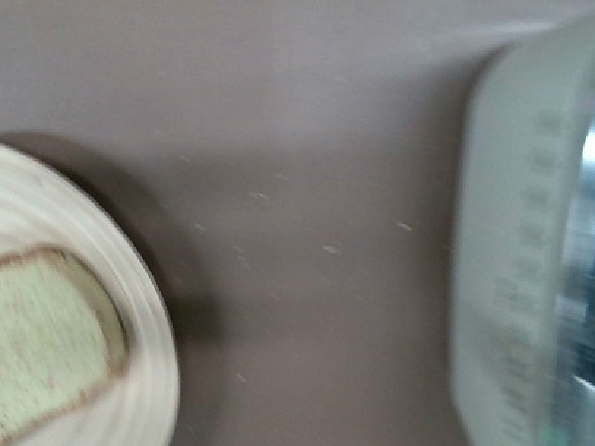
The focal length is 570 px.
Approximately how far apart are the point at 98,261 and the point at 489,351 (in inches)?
8.95

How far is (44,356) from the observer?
35.4 cm

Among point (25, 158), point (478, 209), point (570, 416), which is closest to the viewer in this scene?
point (570, 416)

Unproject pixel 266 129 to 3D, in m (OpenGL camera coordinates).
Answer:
(-0.019, 0.057, -0.351)

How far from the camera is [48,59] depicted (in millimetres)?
354

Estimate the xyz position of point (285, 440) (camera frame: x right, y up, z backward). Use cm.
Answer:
(-0.8, -15.3, -38.7)

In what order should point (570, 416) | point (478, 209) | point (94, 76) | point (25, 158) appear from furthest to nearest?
point (94, 76) → point (25, 158) → point (478, 209) → point (570, 416)

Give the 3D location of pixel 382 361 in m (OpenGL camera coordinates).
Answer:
(0.055, -0.092, -0.372)

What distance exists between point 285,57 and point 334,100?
0.125 ft

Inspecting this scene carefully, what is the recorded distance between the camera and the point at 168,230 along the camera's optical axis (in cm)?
36.8

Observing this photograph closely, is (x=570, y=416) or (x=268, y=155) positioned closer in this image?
(x=570, y=416)

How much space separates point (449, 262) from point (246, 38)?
0.183 meters

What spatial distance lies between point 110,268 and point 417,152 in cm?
19.9

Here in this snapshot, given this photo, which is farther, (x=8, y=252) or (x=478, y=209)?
(x=8, y=252)

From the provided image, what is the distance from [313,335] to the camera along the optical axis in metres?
0.372

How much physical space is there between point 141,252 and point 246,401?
12.6cm

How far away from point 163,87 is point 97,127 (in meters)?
0.052

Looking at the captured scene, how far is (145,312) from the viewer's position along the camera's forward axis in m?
0.350

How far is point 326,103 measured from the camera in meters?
0.346

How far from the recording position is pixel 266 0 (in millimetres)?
338

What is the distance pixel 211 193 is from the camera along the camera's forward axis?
0.361 meters

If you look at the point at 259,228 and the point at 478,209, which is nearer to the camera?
the point at 478,209

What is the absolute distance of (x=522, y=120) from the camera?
224 millimetres
